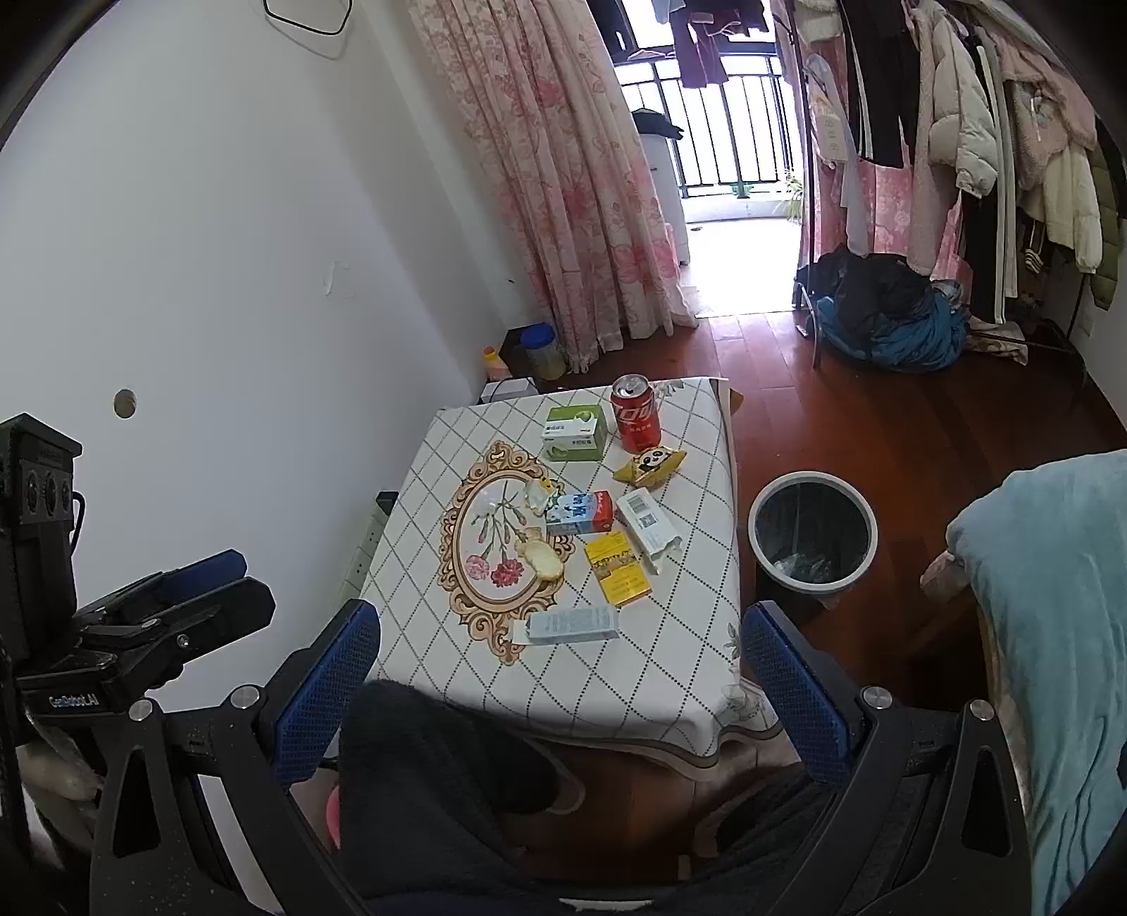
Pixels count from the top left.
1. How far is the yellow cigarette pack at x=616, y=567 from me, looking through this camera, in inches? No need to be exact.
21 in.
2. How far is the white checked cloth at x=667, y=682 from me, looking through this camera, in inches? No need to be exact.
17 in.
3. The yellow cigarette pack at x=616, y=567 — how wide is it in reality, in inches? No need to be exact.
2 in.
